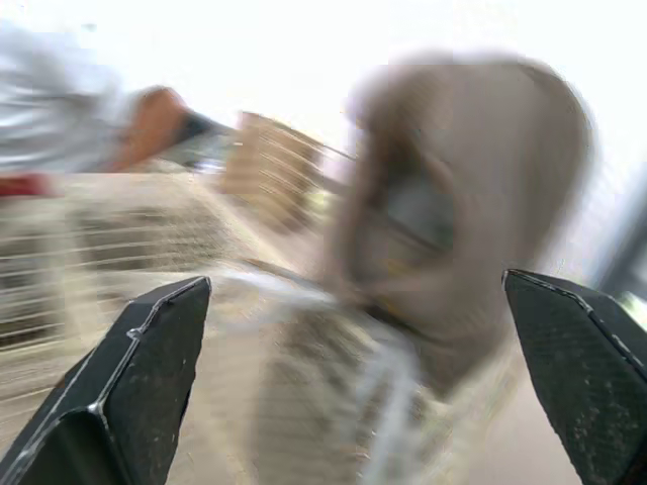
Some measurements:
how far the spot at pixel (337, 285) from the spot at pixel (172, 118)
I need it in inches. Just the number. 32.6
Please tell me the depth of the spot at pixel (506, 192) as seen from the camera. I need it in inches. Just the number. 5.4
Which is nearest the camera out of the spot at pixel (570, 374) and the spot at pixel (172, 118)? spot at pixel (570, 374)
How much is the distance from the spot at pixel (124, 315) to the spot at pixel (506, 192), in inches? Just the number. 4.9
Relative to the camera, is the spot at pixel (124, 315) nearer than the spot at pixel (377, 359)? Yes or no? yes
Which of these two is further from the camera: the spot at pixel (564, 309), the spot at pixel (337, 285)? spot at pixel (337, 285)
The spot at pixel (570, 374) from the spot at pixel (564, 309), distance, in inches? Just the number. 0.5
